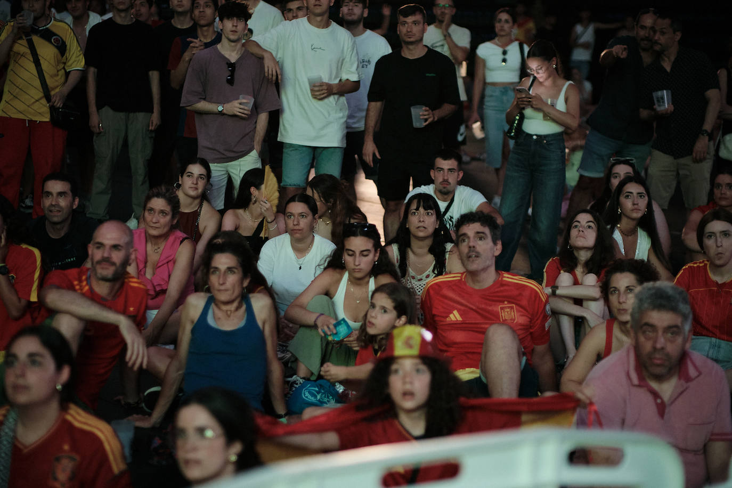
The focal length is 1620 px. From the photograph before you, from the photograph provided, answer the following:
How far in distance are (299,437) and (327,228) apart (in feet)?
21.3

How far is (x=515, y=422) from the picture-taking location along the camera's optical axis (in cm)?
626

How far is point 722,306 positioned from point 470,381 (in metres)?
1.90

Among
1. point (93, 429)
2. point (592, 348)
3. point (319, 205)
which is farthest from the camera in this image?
point (319, 205)

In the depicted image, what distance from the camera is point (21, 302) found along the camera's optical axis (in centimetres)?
834

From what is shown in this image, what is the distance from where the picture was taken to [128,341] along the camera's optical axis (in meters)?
7.16

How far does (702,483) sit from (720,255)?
3.13m

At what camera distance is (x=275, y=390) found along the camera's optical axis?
8.39m

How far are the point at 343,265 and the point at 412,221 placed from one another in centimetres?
84

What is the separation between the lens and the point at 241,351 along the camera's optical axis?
798 cm

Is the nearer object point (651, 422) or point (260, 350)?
point (651, 422)

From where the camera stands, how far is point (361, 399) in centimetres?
608

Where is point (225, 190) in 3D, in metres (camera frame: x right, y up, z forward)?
(-1.16, 0.44, 13.36)

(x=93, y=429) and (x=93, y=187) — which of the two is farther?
(x=93, y=187)

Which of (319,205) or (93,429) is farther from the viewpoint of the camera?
(319,205)

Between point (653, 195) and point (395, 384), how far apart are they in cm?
874

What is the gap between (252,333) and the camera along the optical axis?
803 centimetres

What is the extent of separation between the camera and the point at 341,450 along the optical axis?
229 inches

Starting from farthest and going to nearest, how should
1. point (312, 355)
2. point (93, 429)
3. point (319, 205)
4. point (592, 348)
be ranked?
point (319, 205)
point (312, 355)
point (592, 348)
point (93, 429)

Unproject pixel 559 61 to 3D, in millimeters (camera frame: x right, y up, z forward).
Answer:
(1522, 1438, 12781)

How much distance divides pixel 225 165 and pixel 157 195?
2.77 metres

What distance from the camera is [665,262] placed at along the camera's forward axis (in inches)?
430

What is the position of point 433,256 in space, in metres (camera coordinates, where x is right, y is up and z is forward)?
(0.44, -0.08, 10.62)
